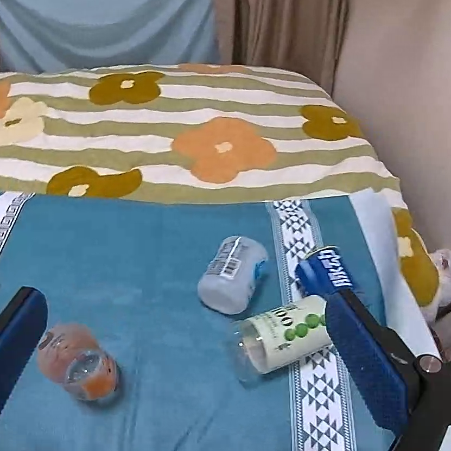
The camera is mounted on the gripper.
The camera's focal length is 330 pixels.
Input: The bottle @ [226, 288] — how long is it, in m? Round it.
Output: 0.09 meters
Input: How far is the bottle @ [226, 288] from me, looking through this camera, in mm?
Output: 337 millimeters
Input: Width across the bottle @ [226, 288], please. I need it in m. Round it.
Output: 0.06 meters
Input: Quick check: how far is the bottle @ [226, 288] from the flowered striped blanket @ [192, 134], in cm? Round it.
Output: 67 centimeters
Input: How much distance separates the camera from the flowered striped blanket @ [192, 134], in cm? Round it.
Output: 95 centimeters
